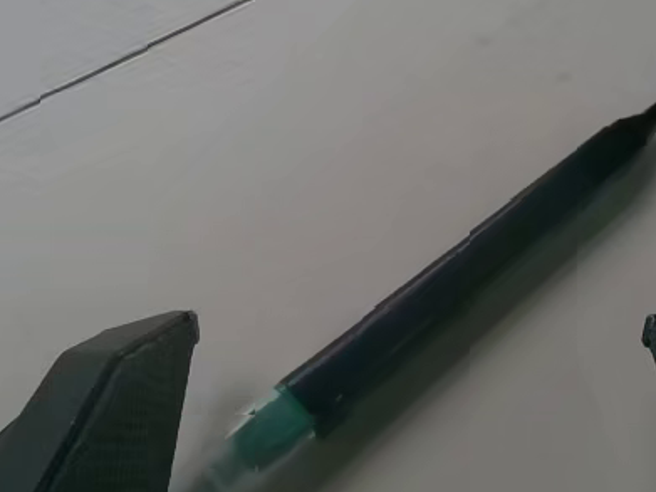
The marker at (472, 272) appears at a camera distance of 11 cm.
The spot at (20, 444) appears at a camera distance of 6 cm.
The spot at (338, 42) appears at a camera distance of 15 cm.
The spot at (89, 81) appears at a camera distance of 14 cm.
